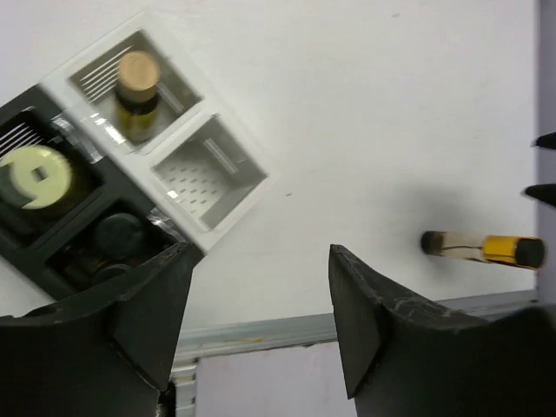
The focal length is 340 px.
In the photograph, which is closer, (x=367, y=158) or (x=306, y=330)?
(x=306, y=330)

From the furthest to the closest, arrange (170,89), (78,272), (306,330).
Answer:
1. (306,330)
2. (170,89)
3. (78,272)

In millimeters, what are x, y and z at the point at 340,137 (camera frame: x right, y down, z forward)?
(104, -112, 515)

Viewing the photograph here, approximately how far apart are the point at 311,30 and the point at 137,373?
1.696ft

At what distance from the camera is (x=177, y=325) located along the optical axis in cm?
13.0

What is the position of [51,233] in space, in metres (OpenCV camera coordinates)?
(-0.167, 0.016, 0.257)

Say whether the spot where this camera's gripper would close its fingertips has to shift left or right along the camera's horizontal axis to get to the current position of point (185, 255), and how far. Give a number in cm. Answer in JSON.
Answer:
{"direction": "left", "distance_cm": 3.0}

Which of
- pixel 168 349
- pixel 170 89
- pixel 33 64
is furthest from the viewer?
pixel 33 64

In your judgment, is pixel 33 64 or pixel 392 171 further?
pixel 392 171

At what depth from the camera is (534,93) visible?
0.71m

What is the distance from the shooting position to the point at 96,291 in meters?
0.09

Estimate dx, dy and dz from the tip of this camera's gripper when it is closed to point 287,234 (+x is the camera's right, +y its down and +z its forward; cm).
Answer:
(2.9, 1.6, 33.2)

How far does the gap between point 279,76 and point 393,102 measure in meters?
0.21

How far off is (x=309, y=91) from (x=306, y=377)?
16.26 inches

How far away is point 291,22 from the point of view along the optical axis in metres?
0.48

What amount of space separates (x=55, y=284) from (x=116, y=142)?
12.1 cm

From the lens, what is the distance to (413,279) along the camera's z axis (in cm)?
57.5

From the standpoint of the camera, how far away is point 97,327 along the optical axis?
7.1 centimetres

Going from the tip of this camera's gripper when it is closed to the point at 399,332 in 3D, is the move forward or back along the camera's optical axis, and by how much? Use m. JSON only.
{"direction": "back", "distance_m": 0.083}

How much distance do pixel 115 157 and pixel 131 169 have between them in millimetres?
16

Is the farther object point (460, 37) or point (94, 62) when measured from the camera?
point (460, 37)

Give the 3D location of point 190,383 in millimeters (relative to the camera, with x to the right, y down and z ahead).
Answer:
(-102, 216, 426)

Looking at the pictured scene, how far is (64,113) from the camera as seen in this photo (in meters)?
0.26

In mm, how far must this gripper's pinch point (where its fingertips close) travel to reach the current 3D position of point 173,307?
44

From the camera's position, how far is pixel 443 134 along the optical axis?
23.66 inches

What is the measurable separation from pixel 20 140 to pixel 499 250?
0.56m

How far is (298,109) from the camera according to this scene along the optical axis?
1.598 ft
